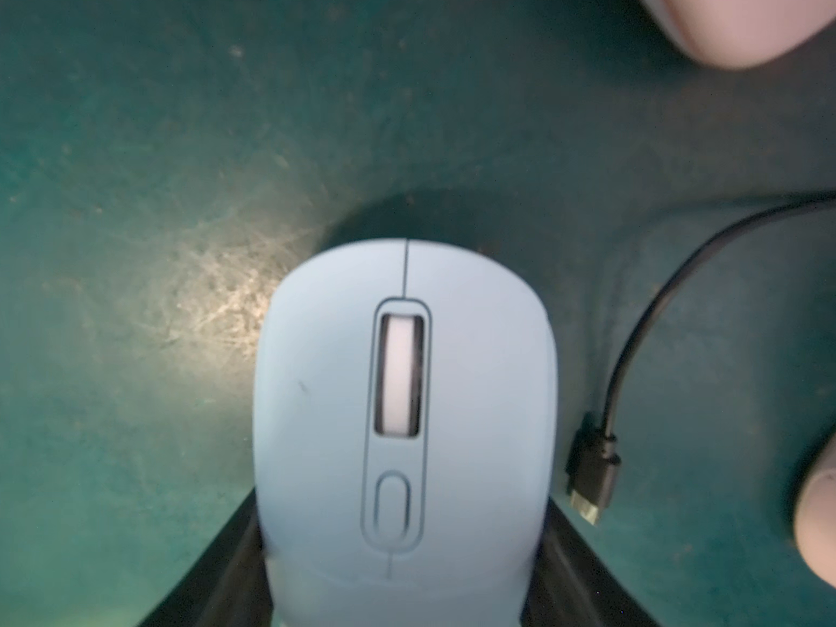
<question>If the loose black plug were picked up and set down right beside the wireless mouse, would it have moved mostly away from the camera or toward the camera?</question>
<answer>Toward the camera</answer>
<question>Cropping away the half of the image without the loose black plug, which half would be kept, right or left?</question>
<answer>Right</answer>
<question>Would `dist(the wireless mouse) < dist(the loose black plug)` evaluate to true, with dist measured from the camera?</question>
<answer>Yes</answer>
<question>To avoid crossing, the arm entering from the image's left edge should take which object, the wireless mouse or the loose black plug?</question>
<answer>The wireless mouse</answer>
